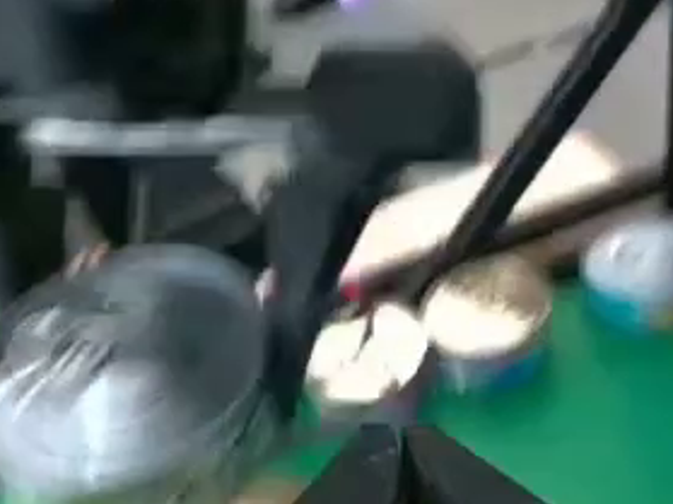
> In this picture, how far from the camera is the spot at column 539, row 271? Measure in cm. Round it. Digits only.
58
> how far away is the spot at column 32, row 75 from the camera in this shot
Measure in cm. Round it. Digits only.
17
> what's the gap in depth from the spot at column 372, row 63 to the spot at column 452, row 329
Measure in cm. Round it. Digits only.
34
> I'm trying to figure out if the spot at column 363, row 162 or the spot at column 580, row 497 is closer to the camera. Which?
spot at column 363, row 162
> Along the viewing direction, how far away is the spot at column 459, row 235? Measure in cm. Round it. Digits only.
55
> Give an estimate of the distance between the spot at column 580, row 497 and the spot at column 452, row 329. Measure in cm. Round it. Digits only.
14
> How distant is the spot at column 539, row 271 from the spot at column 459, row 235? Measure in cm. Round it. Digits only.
8
